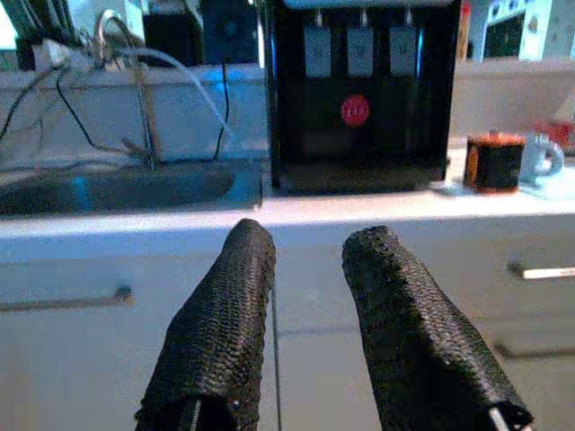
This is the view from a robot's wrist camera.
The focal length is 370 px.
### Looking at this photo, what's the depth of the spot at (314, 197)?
58.2 centimetres, roughly.

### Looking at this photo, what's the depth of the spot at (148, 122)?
89.0 centimetres, roughly.

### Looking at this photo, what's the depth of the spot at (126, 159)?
94.3 centimetres, roughly.

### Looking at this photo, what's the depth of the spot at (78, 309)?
47.7 centimetres, roughly.

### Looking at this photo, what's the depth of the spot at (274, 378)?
53.6 centimetres, roughly.

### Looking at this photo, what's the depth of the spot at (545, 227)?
49.5 centimetres, roughly.

